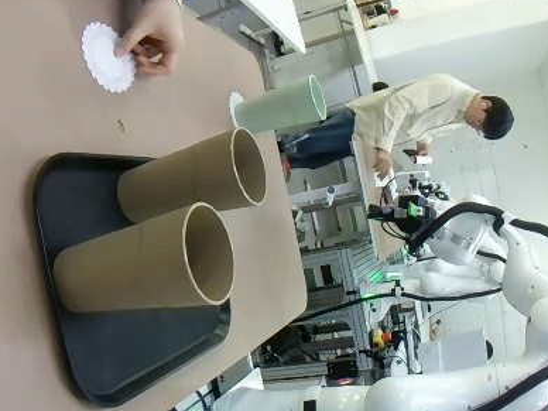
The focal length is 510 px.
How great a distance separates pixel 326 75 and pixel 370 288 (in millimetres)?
1757

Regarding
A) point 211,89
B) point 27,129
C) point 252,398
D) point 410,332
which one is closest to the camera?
point 27,129

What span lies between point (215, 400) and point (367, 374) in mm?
1783

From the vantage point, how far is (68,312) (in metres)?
0.447

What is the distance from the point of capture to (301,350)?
286.2 cm

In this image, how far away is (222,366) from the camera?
27.54 inches

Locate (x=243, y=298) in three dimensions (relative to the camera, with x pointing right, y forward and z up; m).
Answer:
(-0.048, 0.802, -0.148)

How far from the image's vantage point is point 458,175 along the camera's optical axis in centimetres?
415.9

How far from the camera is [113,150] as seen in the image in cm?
56.1

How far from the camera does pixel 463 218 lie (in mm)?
1098

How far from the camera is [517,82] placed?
154.95 inches

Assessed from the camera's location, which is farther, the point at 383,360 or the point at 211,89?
the point at 383,360

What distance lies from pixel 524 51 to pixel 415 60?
89.9cm

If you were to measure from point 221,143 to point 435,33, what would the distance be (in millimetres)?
3453

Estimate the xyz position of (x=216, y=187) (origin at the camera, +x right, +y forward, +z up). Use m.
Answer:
(-0.059, 0.525, 0.019)

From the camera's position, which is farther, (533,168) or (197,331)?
(533,168)

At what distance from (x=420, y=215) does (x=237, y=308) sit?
0.541 metres

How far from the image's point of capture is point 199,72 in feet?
2.621

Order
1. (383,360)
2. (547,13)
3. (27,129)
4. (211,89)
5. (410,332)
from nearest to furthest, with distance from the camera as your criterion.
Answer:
(27,129) < (211,89) < (383,360) < (410,332) < (547,13)

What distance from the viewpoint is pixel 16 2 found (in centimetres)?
44.4

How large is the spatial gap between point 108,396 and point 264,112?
601mm

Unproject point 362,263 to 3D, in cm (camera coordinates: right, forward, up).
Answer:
(46.1, 262.9, -29.6)
